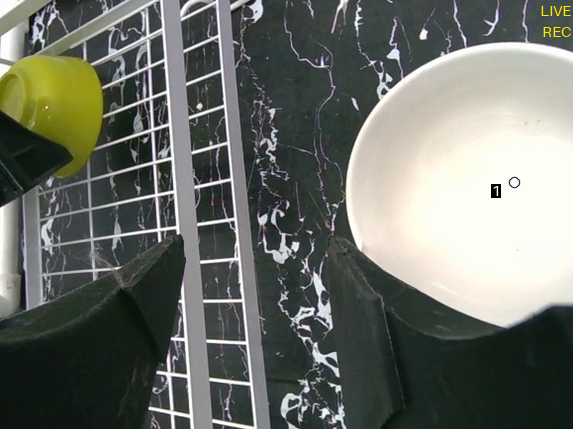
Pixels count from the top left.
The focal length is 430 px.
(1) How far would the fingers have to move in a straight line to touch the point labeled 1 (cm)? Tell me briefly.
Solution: approx 10.8 cm
